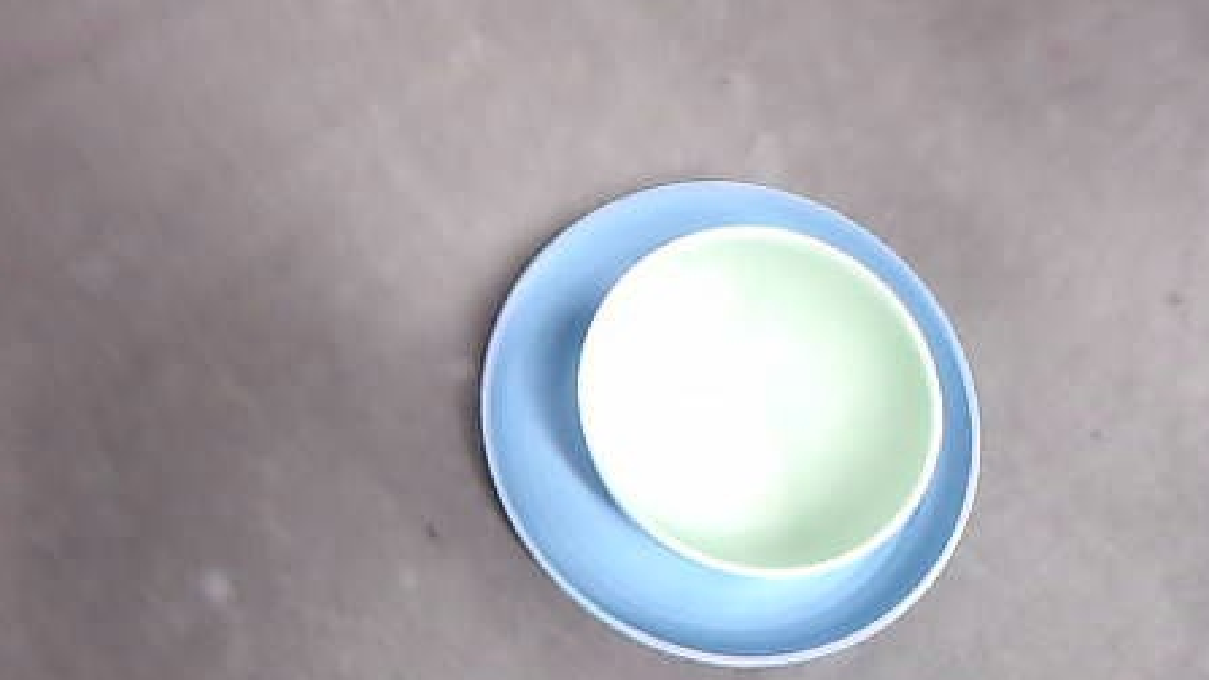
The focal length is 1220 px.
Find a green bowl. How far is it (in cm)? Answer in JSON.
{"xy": [759, 398], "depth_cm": 50.5}
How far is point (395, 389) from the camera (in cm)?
48.9
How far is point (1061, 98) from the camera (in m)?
0.585
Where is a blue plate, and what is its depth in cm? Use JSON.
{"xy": [676, 605], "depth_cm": 47.3}
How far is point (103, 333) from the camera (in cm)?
47.9
